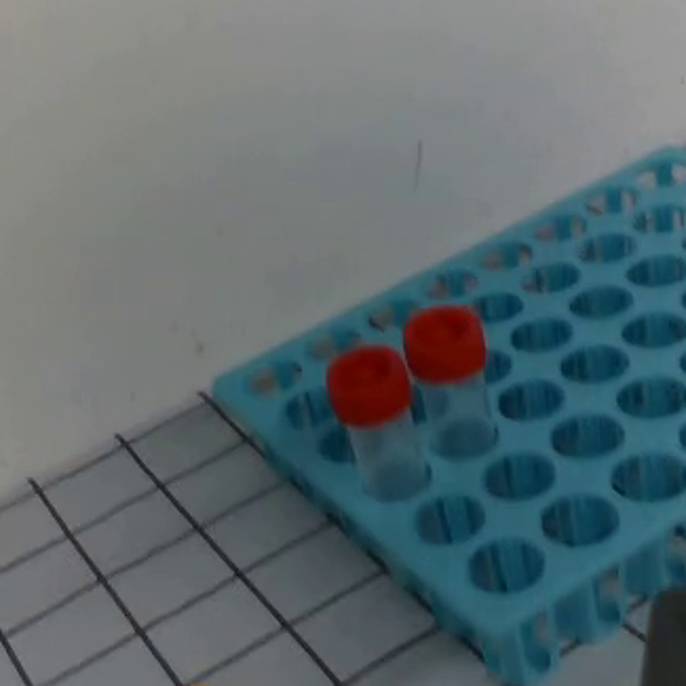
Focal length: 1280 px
For the test tube at <368, 385>, the width is 2cm.
The estimated depth of the test tube at <368, 385> from the camera is 45cm.
